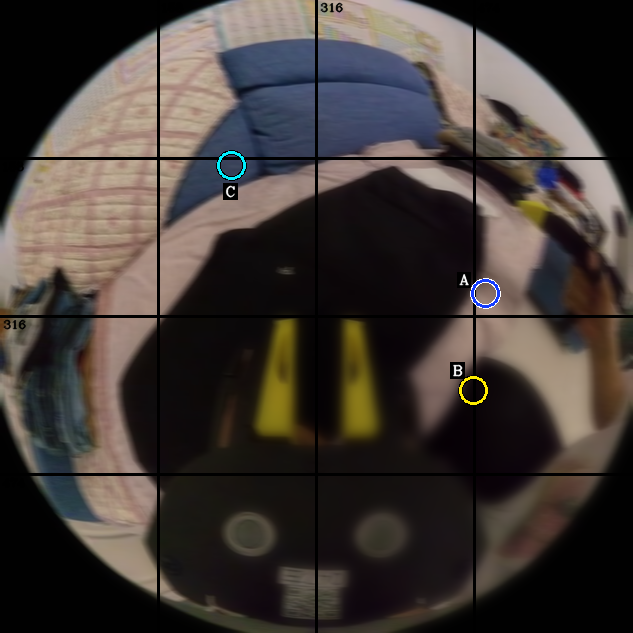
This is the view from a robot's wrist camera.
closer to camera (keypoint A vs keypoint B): keypoint B
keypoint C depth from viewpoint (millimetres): 491
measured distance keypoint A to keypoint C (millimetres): 878
